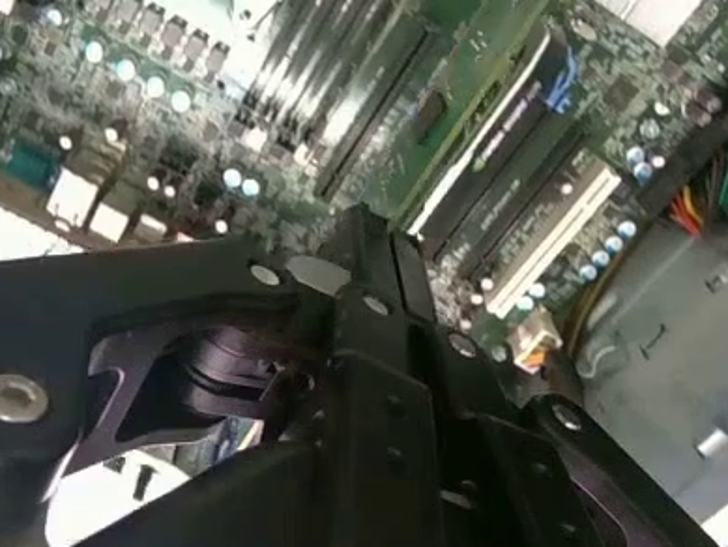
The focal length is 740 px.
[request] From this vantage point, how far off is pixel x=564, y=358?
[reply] 34.0 centimetres
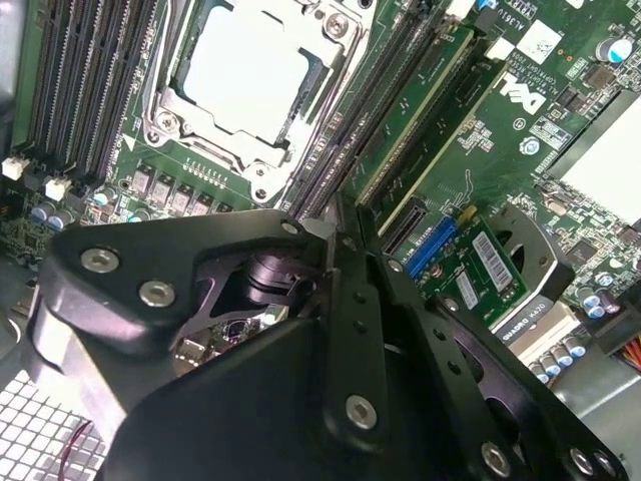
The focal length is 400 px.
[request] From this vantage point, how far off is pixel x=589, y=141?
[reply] 16.3 centimetres
